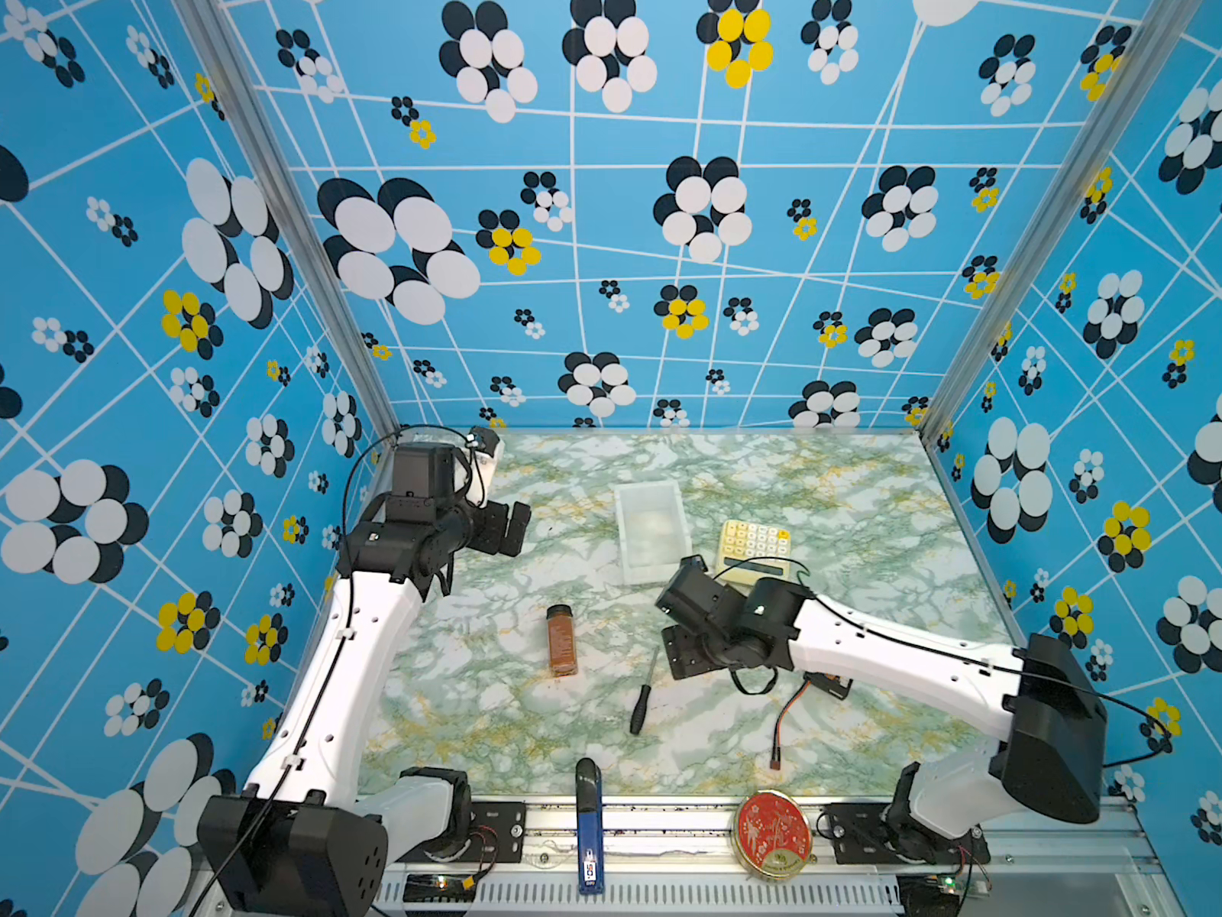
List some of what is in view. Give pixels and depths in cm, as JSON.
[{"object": "brown spice bottle", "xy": [561, 624], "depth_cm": 91.0}, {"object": "blue black utility knife", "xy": [588, 777], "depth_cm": 75.9}, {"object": "red round tin", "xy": [774, 831], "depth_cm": 71.8}]
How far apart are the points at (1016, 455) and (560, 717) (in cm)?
90.2
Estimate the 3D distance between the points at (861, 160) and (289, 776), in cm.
101.7
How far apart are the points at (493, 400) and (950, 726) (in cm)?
100.7
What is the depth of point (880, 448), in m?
1.195
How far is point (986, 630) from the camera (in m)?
0.932
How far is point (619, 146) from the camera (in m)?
0.833
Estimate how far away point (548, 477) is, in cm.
114.8
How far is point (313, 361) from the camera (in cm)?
98.6
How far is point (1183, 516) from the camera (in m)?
0.698
